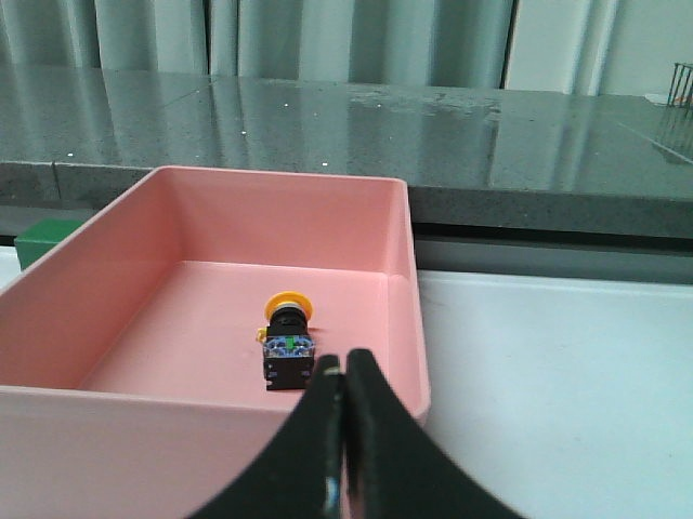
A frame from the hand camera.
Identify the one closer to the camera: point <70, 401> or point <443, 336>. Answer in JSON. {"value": "point <70, 401>"}
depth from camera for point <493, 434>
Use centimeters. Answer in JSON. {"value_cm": 35.5}
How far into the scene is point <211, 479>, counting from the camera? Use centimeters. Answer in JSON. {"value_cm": 25.0}
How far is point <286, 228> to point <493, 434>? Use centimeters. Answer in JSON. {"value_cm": 27.2}
